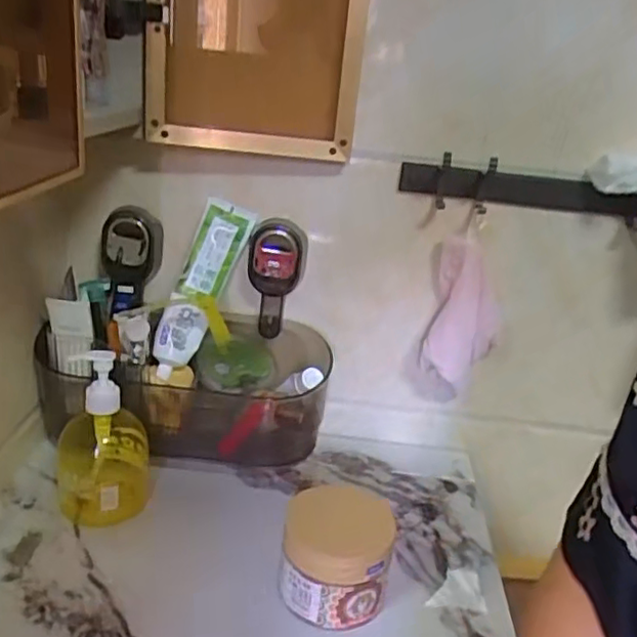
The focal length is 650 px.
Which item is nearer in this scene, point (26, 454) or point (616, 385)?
point (26, 454)

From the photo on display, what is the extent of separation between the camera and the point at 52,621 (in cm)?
52.2

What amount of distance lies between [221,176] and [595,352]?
0.46 metres

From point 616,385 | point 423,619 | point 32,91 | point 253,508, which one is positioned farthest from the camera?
point 616,385

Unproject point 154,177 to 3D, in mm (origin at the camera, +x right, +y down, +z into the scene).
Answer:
(-177, -151, 699)

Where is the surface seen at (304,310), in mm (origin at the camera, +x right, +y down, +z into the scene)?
(-16, -9, 746)

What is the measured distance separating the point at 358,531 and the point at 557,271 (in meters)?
0.36

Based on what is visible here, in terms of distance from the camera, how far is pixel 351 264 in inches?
28.65

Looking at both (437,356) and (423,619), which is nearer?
(423,619)

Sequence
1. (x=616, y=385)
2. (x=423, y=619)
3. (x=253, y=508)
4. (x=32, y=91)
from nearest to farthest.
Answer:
(x=32, y=91) < (x=423, y=619) < (x=253, y=508) < (x=616, y=385)

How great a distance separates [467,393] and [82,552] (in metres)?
0.44

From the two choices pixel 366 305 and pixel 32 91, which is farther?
pixel 366 305

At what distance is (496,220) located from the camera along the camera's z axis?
66.5cm

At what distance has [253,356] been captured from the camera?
74.9 cm

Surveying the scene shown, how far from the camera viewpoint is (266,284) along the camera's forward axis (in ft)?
2.35

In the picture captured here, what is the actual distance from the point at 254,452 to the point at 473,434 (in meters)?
0.27

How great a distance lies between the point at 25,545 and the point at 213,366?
10.20 inches

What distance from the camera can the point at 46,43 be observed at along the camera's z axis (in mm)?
543

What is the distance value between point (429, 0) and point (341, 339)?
0.37 m

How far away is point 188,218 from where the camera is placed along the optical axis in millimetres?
736

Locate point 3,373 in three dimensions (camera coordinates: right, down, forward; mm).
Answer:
(-316, 55, 653)

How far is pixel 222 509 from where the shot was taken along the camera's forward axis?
2.198ft

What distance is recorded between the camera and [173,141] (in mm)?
655
